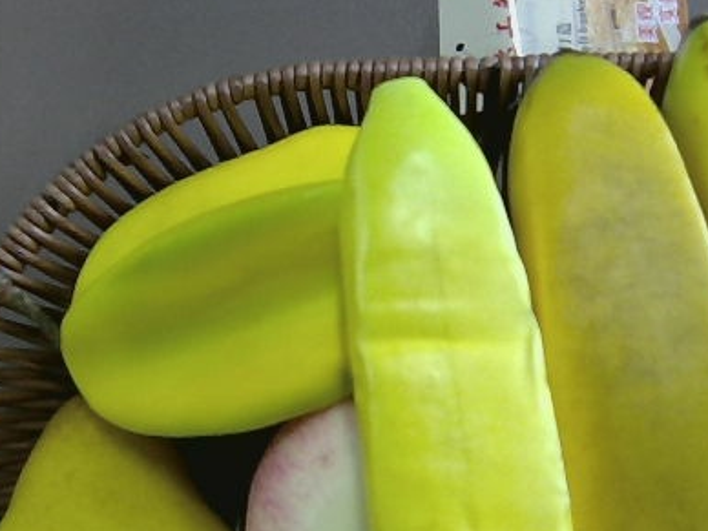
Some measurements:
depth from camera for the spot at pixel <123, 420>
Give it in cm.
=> 19.4 cm
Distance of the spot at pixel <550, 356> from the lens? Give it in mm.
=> 151 mm
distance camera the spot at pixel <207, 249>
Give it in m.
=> 0.182 m
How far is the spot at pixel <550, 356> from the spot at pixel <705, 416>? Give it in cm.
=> 2.7 cm
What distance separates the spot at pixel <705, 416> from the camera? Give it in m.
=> 0.144 m
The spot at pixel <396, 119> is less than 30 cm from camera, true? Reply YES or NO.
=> YES
